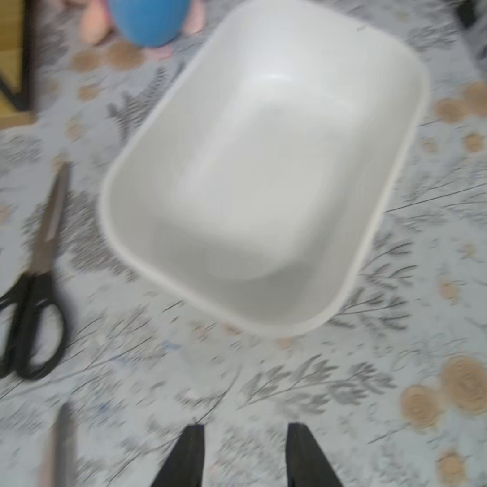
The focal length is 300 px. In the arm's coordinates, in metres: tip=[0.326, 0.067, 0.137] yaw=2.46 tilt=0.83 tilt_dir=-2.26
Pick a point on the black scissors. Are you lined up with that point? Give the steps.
Black scissors: at (32, 296)
Where the gripper would land if lowered straight down: (243, 415)
Error right in the picture ≈ -0.157 m
Error up in the picture ≈ 0.075 m
Picture right, in the arm's axes = (cos(yaw), sin(yaw)) = (cos(2.46), sin(2.46)) = (-0.777, 0.630)
Picture up, in the arm's axes = (-sin(yaw), cos(yaw)) = (-0.630, -0.777)
Move = error right × picture right + error up × picture up = -0.157 × (-0.777, 0.630) + 0.075 × (-0.630, -0.777) = (0.075, -0.157) m
New position = tip + move = (0.326, 0.067) + (0.075, -0.157) = (0.401, -0.090) m
Distance to move = √(0.075² + (-0.157)²) = 0.174 m
Lined up (within 0.02 m)? 0.174 ≥ 0.02, so no
